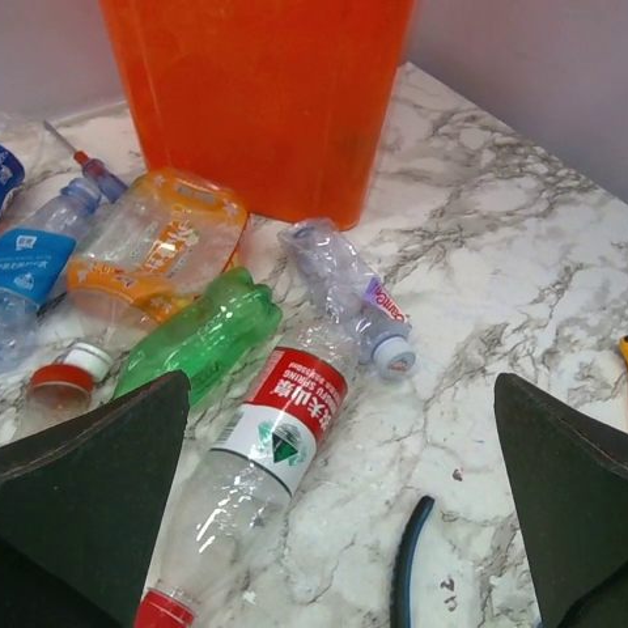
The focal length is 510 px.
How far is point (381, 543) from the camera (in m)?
0.357
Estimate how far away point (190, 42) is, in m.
0.401
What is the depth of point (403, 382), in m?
0.441
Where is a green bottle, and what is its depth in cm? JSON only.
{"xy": [200, 343], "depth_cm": 37.0}
